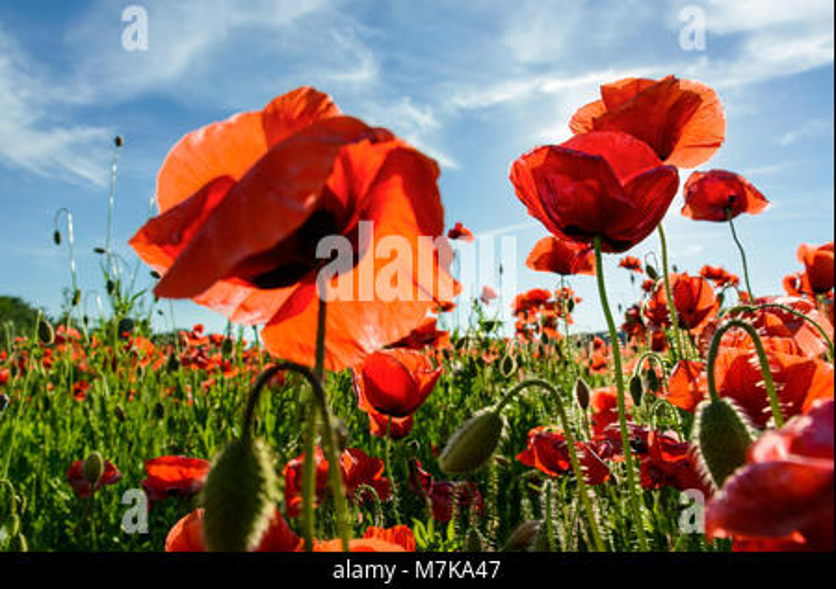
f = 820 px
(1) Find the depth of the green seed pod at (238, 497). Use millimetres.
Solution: about 174 mm
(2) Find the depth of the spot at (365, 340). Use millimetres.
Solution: about 237 mm
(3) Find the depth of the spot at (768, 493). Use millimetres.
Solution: about 145 mm
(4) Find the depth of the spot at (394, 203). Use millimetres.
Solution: about 213 mm
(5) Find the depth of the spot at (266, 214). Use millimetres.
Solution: about 171 mm
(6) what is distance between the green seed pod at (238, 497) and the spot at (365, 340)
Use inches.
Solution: about 2.9 in
